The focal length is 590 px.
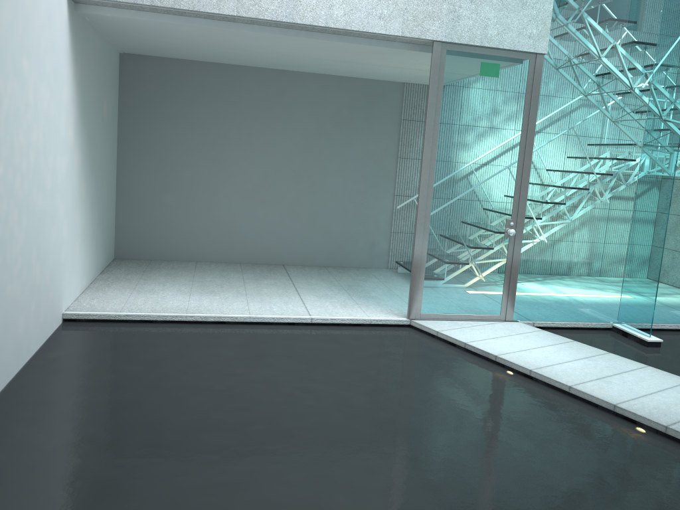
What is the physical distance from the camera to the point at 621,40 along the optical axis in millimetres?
4482

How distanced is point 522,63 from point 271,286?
2739mm

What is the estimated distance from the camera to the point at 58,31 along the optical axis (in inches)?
139

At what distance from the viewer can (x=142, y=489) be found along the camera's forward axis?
83.8 inches

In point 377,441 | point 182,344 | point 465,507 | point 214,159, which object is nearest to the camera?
point 465,507

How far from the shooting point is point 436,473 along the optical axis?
2388 millimetres

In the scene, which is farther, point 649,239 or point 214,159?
point 214,159

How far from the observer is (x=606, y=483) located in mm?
2418

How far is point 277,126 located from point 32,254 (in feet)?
10.5

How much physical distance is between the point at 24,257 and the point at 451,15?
3157 mm

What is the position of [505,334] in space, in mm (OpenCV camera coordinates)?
(1198, 721, 4256)

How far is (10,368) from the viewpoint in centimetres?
296

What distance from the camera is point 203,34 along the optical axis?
4401 millimetres

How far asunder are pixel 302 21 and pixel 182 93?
2.23 metres

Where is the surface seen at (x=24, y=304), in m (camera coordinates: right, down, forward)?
(-1.68, 0.37, 3.14)

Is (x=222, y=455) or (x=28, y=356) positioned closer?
(x=222, y=455)

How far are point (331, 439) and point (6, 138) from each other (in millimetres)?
2042

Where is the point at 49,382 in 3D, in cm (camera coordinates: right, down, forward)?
(-147, 75, 298)

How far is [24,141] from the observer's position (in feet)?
9.89

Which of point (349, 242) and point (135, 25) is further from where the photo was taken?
point (349, 242)

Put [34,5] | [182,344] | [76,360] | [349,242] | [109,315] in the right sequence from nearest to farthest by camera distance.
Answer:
[34,5]
[76,360]
[182,344]
[109,315]
[349,242]

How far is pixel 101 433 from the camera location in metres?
2.51

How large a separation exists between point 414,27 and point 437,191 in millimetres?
1175
